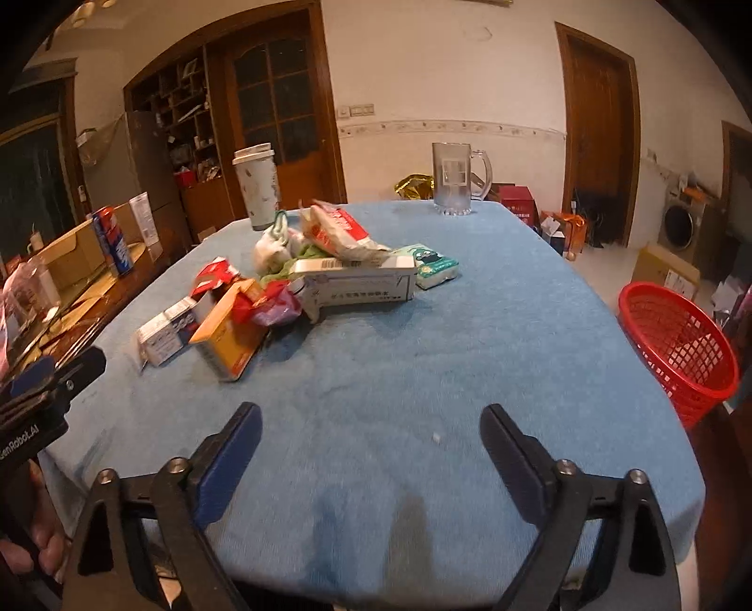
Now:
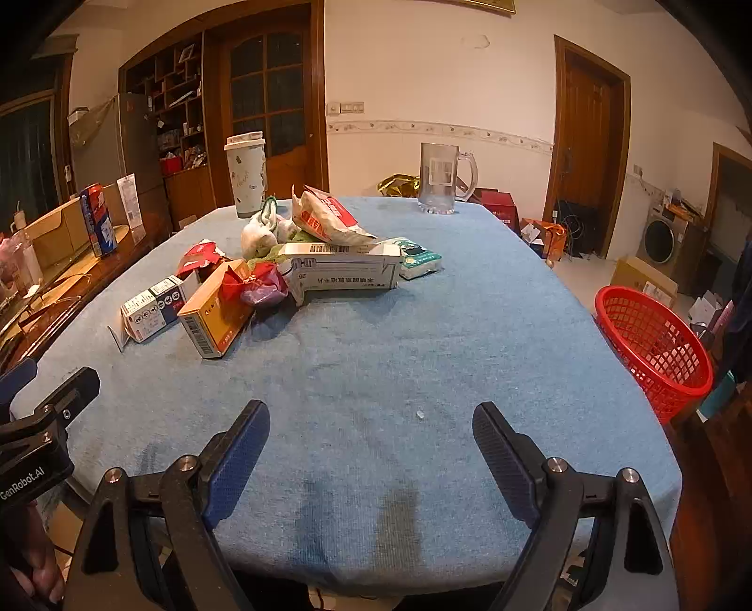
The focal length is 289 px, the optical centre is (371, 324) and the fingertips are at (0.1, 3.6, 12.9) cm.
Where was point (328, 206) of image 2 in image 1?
[337, 219]
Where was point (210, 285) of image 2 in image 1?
[221, 308]
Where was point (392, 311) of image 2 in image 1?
[408, 325]
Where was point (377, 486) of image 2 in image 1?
[390, 511]
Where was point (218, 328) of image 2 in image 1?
[232, 352]
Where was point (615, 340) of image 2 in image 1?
[640, 341]
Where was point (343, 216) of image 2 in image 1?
[353, 229]
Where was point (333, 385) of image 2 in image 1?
[349, 408]
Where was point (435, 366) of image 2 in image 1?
[453, 383]
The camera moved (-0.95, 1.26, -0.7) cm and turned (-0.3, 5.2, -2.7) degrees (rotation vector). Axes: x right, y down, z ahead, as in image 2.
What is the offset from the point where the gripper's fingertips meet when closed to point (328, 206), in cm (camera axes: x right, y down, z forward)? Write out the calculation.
In image 1: (337, 219)
Lens distortion: too large to triangulate
Depth ≈ 25.2 cm
Right of the camera ≈ -4.0 cm
Down from the camera ≈ -11.1 cm
Offset = (right, down, depth) - fingertips = (-4.0, -11.1, 25.2) - (0.1, 3.6, 12.9) = (-4.1, -14.7, 12.3) cm
Would closing now pinch that exact spot? no
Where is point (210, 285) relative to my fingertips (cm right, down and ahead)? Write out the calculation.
In image 1: (221, 308)
Lens distortion: too large to triangulate
Depth ≈ 22.2 cm
Right of the camera ≈ -14.0 cm
Down from the camera ≈ -3.4 cm
Offset = (right, down, depth) - fingertips = (-14.0, -3.4, 22.2) - (0.1, 3.6, 12.9) = (-14.1, -7.0, 9.3) cm
Would closing now pinch that exact spot? no
